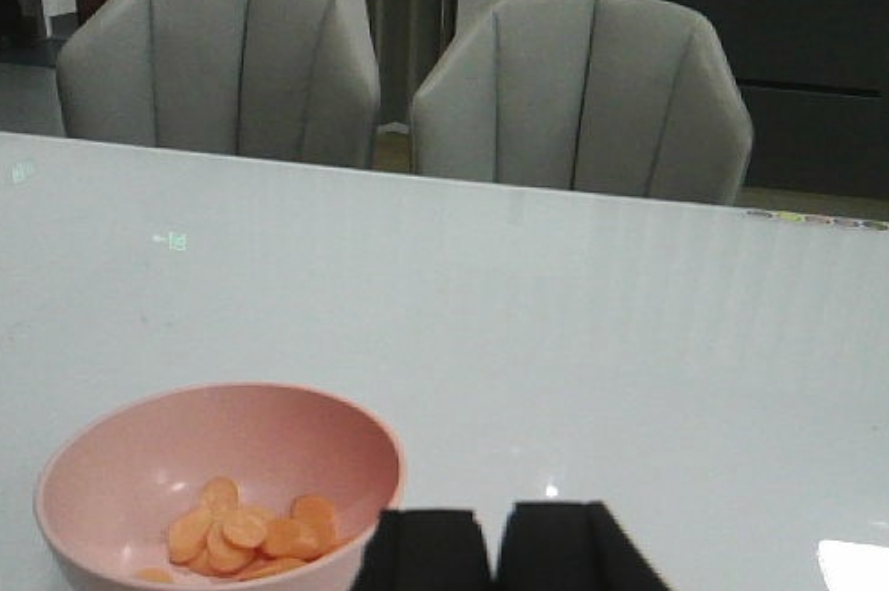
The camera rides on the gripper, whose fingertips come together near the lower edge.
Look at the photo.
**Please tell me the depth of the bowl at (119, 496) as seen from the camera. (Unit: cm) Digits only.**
35.7

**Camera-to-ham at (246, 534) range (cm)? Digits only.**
36.2

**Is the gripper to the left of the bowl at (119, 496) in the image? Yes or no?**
No.

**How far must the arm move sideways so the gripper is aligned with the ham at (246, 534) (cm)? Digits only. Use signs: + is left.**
9.7

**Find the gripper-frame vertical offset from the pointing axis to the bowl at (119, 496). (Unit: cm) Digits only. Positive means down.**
11.7

